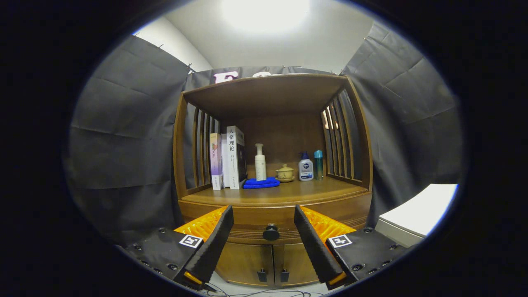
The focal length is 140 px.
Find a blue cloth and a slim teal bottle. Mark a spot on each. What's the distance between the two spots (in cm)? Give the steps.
Blue cloth: pixel (270, 182), depth ≈ 47.9 cm
Slim teal bottle: pixel (318, 155), depth ≈ 54.5 cm
Gap across the image ≈ 23.5 cm
Depth gap = 54.5 - 47.9 = 6.6 cm
Total distance = sqrt(gap across the image^2 + depth gap^2) = sqrt(23.5^2 + 6.6^2) = 24.4 cm
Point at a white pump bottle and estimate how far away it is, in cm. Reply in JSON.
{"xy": [259, 158], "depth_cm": 55.2}
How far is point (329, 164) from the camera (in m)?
0.598
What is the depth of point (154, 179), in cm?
64.0
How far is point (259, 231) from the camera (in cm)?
27.3
